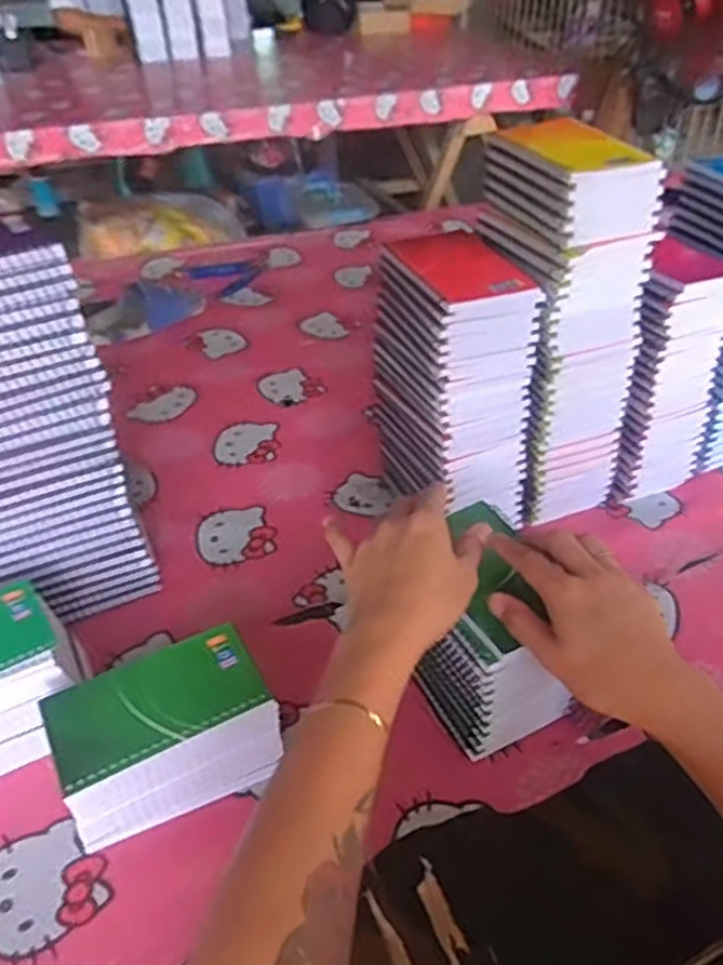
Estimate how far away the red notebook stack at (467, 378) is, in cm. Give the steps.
Edges: (477, 235), (448, 508)
Physical size ≈ 24.9 cm
Size in pixels = √((477 − 448)² + (508 − 235)²) = 275 px
Focal length ≈ 770 px
Depth = focal length × physical size ÷ size in pixels = 770 × 24.9 ÷ 275 = 69.7 cm
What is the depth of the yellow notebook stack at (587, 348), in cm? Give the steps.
Edges: (577, 119), (544, 522)
Physical size ≈ 37.5 cm
Size in pixels = √((577 − 544)² + (522 − 119)²) = 404 px
Depth = focal length × physical size ÷ size in pixels = 770 × 37.5 ÷ 404 = 71.5 cm
